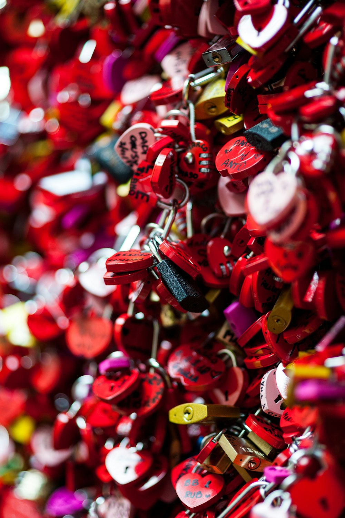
Query: What width must the gripper clear to close on the red heart lock with writing at pixel [195, 367]?
Result: Roughly 0.036m.
Query: Which has the larger distance to the camera, the black padlock at pixel [179, 283] or the white heart-shaped lock at pixel [272, 197]?
Result: The farther one is the black padlock.
Query: The pink heart-shaped lock at pixel [199, 490] and the red heart lock with writing at pixel [195, 367]: distance?
Result: Roughly 0.074m in a straight line.
